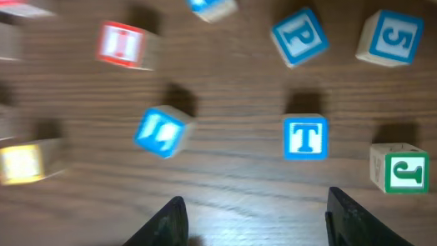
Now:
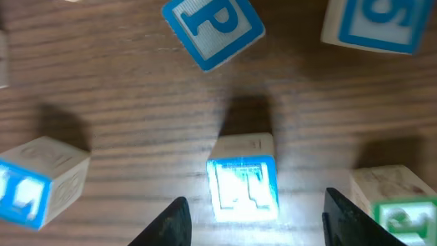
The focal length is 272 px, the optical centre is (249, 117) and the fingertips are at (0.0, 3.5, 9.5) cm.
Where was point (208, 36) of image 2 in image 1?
[296, 44]
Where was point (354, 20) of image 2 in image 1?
[378, 42]
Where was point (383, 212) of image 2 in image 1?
[393, 162]
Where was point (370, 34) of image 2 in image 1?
[387, 50]
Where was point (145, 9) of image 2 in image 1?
[248, 30]
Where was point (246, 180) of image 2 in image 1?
[308, 134]
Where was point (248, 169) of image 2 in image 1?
[309, 127]
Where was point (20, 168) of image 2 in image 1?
[167, 115]
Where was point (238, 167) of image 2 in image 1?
[303, 125]
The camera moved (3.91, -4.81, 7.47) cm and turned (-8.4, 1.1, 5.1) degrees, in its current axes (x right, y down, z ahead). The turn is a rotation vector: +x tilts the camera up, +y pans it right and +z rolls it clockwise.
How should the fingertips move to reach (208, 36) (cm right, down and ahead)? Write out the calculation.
Same point in image 1: (296, 44)
Lens distortion: small
Corrected for the turn = (296, 44) rotated by (8.4, -1.1, -5.1) degrees = (284, -4)
Shift in x = 284 - 208 = 76 px
Pixels from centre = 284 - 249 = 35 px
Depth = (focal length × move right - pixels from centre × move ahead) / shift = (272 × 3.91 - 35 × 7.47) / 76 = (1063.52 - 261.45) / 76 = 802.07 / 76 = 10.6 cm
Right of the camera = (x - centre x) × depth / focal length = (208 - 249) × 10.6 / 272 = -1.6 cm
Down from the camera = (y - centre y) × depth / focal length = (36 - 117) × 10.6 / 272 = -3.2 cm
From the fingertips = (right, down, depth) - fingertips = (-1.6, -3.2, 10.6) - (0.0, 3.5, 9.5) = (-1.6, -6.7, 1.1) cm
Between the fingers? no
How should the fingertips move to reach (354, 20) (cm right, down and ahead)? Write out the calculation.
Same point in image 1: (378, 42)
Lens distortion: small
Corrected for the turn = (378, 42) rotated by (8.4, -1.1, -5.1) degrees = (369, -14)
Shift in y = -14 - 20 = -34 px
Pixels from centre = -14 - 117 = -131 px
Depth = (focal length × move down - pixels from centre × move ahead) / shift = (272 × (-4.81) - (-131) × 7.47) / (-34) = (-1308.32 - (-978.57)) / (-34) = -329.75 / (-34) = 9.7 cm
Right of the camera = (x - centre x) × depth / focal length = (354 - 249) × 9.7 / 272 = 3.7 cm
Down from the camera = (y - centre y) × depth / focal length = (20 - 117) × 9.7 / 272 = -3.5 cm
From the fingertips = (right, down, depth) - fingertips = (3.7, -3.5, 9.7) - (0.0, 3.5, 9.5) = (3.7, -7.0, 0.2) cm
Between the fingers? no
